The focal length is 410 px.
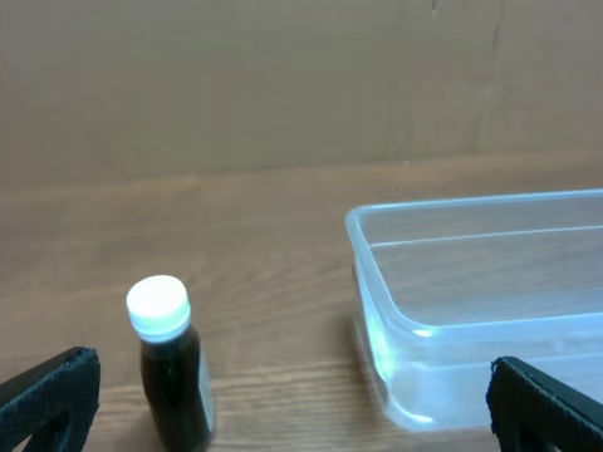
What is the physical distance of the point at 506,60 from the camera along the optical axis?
0.591 meters

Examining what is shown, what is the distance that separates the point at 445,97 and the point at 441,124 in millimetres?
41

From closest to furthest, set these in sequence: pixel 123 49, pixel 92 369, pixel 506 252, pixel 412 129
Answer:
pixel 92 369 < pixel 506 252 < pixel 123 49 < pixel 412 129

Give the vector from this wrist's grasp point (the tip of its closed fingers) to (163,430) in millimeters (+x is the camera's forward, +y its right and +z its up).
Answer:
(134, -75, -82)

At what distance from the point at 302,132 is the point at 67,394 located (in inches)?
21.48

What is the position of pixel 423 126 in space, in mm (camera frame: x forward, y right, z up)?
(620, 185, 151)

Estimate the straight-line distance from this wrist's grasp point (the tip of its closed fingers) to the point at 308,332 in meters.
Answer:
0.241

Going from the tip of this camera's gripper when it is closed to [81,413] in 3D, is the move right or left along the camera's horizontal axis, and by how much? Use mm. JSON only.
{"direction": "left", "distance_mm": 45}

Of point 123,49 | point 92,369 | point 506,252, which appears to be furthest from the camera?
point 123,49

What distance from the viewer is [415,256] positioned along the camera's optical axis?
32.5 centimetres

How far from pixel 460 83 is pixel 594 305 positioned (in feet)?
1.224

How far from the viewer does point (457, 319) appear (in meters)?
0.339

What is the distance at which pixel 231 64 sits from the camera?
537mm

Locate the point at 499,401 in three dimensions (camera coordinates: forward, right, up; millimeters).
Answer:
(92, 45, -40)

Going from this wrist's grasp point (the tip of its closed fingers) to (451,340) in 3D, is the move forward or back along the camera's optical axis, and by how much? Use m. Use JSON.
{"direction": "forward", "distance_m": 0.104}

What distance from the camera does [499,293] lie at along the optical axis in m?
0.364

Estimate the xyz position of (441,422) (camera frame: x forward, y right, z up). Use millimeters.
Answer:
(256, 88, -124)

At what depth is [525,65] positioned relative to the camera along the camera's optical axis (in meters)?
0.599

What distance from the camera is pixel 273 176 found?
1.943 feet

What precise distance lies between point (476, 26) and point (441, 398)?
52.2 cm

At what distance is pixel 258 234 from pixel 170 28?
285 millimetres

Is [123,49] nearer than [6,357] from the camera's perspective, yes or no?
No

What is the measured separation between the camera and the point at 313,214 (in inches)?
19.50

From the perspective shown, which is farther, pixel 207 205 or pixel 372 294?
pixel 207 205

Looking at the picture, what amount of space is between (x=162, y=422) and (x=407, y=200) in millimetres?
392

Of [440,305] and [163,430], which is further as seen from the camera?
[440,305]

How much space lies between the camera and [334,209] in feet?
1.661
